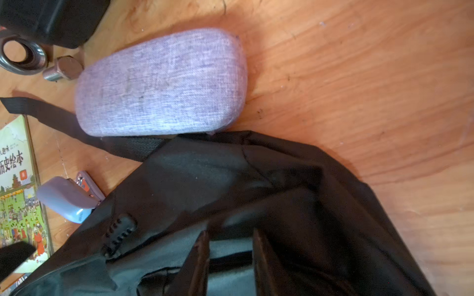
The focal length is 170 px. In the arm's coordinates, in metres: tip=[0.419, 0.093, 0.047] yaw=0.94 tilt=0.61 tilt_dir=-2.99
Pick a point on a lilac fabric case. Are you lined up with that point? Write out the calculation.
Lilac fabric case: pixel (162, 84)
Spot straight below the gripper: (233, 234)
Gap right in the image ≈ -0.042 m
Gap up in the image ≈ 0.083 m
Image right, in the arm's axes = (cos(yaw), sin(yaw)) = (cos(0.94), sin(0.94)) = (0.590, 0.808)
Image up, in the arm's axes = (-sin(yaw), cos(yaw)) = (-0.808, 0.590)
Move = gap right * image right + gap up * image up = -0.042 * (0.590, 0.808) + 0.083 * (-0.808, 0.590) = (-0.092, 0.015) m
New position = tip + move = (0.419, 0.093) + (-0.092, 0.015) = (0.327, 0.108) m
Distance to move = sqrt((-0.092)^2 + 0.015^2) = 0.093 m
Lined up (within 0.02 m)? 0.093 >= 0.02, so no
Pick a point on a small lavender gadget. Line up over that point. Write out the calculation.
Small lavender gadget: pixel (64, 197)
Spot straight below the gripper: (233, 234)
Gap right in the image ≈ -0.187 m
Gap up in the image ≈ -0.007 m (measured parallel to the ground, though from here the point appears above the landing spot)
Image right, in the arm's axes = (cos(yaw), sin(yaw)) = (cos(0.94), sin(0.94)) = (0.590, 0.808)
Image up, in the arm's axes = (-sin(yaw), cos(yaw)) = (-0.808, 0.590)
Move = gap right * image right + gap up * image up = -0.187 * (0.590, 0.808) + (-0.007) * (-0.808, 0.590) = (-0.105, -0.155) m
New position = tip + move = (0.419, 0.093) + (-0.105, -0.155) = (0.314, -0.062) m
Distance to move = sqrt((-0.105)^2 + (-0.155)^2) = 0.187 m
Lined up before moving (within 0.02 m)? 0.187 >= 0.02, so no
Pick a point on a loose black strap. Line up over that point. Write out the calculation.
Loose black strap: pixel (51, 115)
Spot straight below the gripper: (233, 234)
Gap right in the image ≈ -0.283 m
Gap up in the image ≈ 0.079 m
Image right, in the arm's axes = (cos(yaw), sin(yaw)) = (cos(0.94), sin(0.94)) = (0.590, 0.808)
Image up, in the arm's axes = (-sin(yaw), cos(yaw)) = (-0.808, 0.590)
Move = gap right * image right + gap up * image up = -0.283 * (0.590, 0.808) + 0.079 * (-0.808, 0.590) = (-0.231, -0.182) m
New position = tip + move = (0.419, 0.093) + (-0.231, -0.182) = (0.188, -0.089) m
Distance to move = sqrt((-0.231)^2 + (-0.182)^2) = 0.294 m
Lined up before moving (within 0.02 m)? 0.294 >= 0.02, so no
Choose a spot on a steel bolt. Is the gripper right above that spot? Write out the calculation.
Steel bolt: pixel (64, 69)
Spot straight below the gripper: (233, 234)
Gap right in the image ≈ -0.200 m
Gap up in the image ≈ 0.120 m
Image right, in the arm's axes = (cos(yaw), sin(yaw)) = (cos(0.94), sin(0.94)) = (0.590, 0.808)
Image up, in the arm's axes = (-sin(yaw), cos(yaw)) = (-0.808, 0.590)
Move = gap right * image right + gap up * image up = -0.200 * (0.590, 0.808) + 0.120 * (-0.808, 0.590) = (-0.215, -0.091) m
New position = tip + move = (0.419, 0.093) + (-0.215, -0.091) = (0.204, 0.002) m
Distance to move = sqrt((-0.215)^2 + (-0.091)^2) = 0.233 m
Lined up (within 0.02 m)? 0.233 >= 0.02, so no
